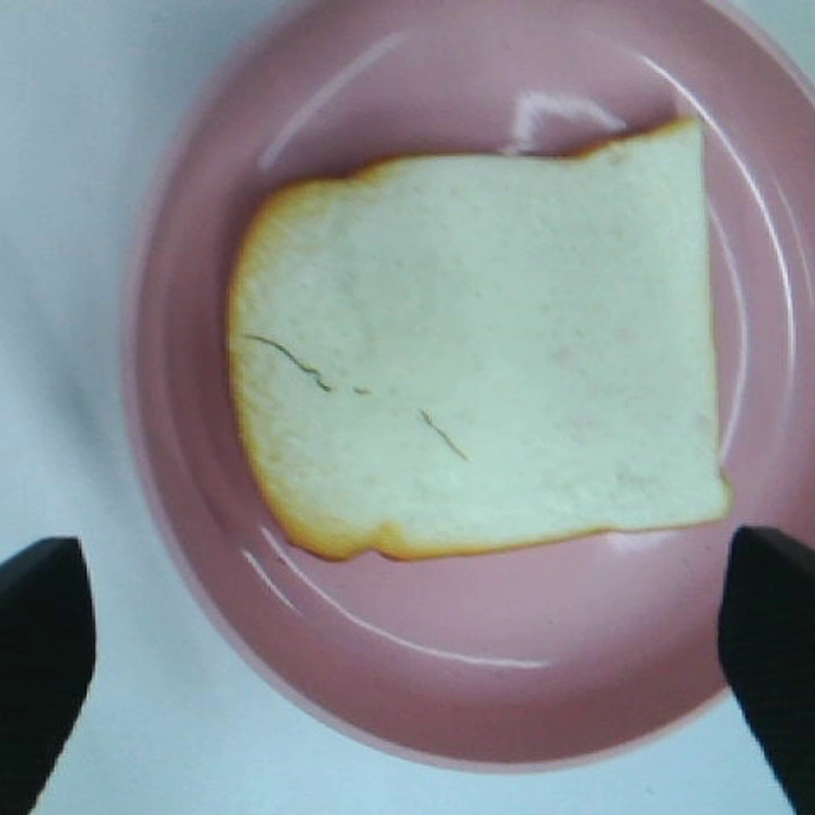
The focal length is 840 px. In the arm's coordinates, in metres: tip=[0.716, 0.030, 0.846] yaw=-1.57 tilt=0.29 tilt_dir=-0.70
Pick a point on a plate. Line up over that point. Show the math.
Plate: at (555, 654)
Spot straight below the gripper: (329, 446)
Error right in the image ~ 0.068 m
Error up in the image ~ -0.067 m
Image right, in the arm's axes = (cos(yaw), sin(yaw)) = (cos(-1.57), sin(-1.57)) = (0.001, -1.000)
Image up, in the arm's axes = (-sin(yaw), cos(yaw)) = (1.000, 0.001)
Move = error right * image right + error up * image up = 0.068 * (0.001, -1.000) + (-0.067) * (1.000, 0.001) = (-0.067, -0.068) m
Target = tip + move = (0.716, 0.030) + (-0.067, -0.068) = (0.649, -0.038) m
Distance to move = sqrt((-0.067)**2 + (-0.068)**2) = 0.095 m
Lined up before moving (within 0.02 m)? 0.095 >= 0.02, so no
